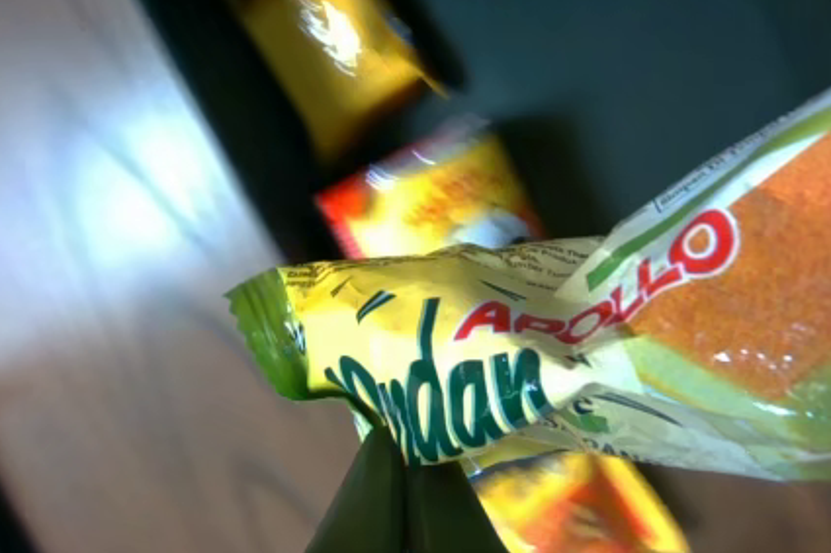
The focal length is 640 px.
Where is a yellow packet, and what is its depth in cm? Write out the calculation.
Position in the image: (329, 32)
Edges: (270, 67), (383, 2)
Apparent size = √((383 − 270)² + (67 − 2)²) = 130 px
True size ≈ 4.9 cm
Distance = focal length × true size / apparent size = 640 × 4.9 / 130 = 24.1 cm
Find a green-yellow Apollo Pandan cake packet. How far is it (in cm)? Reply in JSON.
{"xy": [777, 339], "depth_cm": 6.6}
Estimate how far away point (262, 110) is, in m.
0.230
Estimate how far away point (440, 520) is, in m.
0.066
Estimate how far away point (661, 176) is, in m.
0.242
